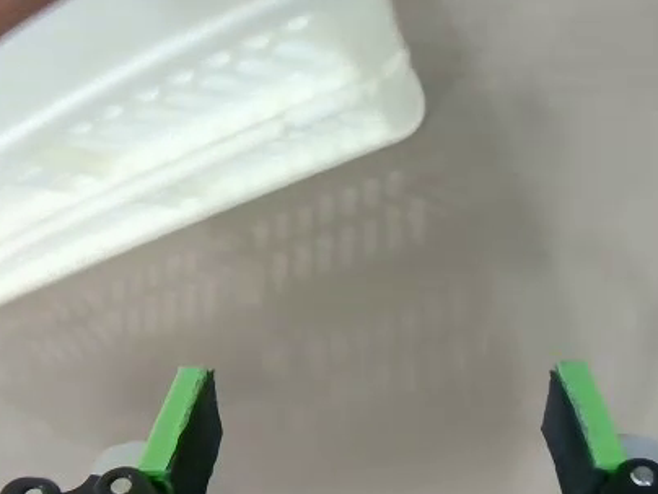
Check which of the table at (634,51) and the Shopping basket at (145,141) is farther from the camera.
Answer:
the table
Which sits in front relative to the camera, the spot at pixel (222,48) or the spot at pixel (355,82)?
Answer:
the spot at pixel (222,48)
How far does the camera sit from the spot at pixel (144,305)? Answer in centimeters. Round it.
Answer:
29cm
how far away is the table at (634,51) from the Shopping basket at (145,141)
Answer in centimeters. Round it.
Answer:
22cm
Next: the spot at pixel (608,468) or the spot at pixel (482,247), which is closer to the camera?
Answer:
the spot at pixel (608,468)
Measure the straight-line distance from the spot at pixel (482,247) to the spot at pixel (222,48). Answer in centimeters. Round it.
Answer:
17cm
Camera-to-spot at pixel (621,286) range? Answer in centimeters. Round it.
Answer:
24cm
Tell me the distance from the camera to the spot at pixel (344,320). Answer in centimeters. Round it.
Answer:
27cm
